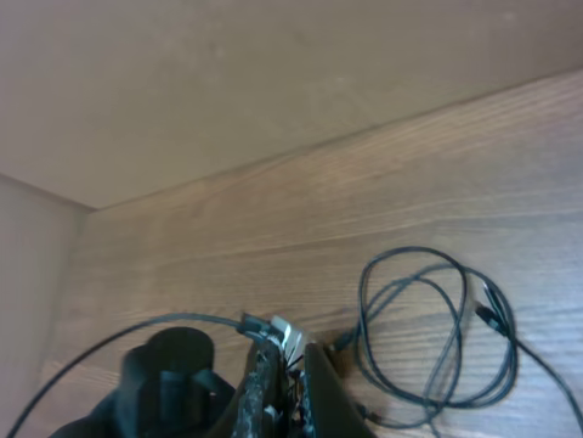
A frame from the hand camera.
camera-to-point at (572, 237) distance (centimetres): 37.5
the point at (566, 421) z distance from camera (centimetres): 33.3
d(the point at (98, 174), the point at (321, 307)) (centimetres): 58.3
camera range to the point at (400, 396) (centimetres): 42.6
the point at (321, 307)/the point at (98, 174) farther from lens: point at (98, 174)
nearer item, the point at (543, 208) vs the point at (83, 43): point at (543, 208)
distance from the point at (543, 208) to the point at (572, 237) (centimetres): 4.0
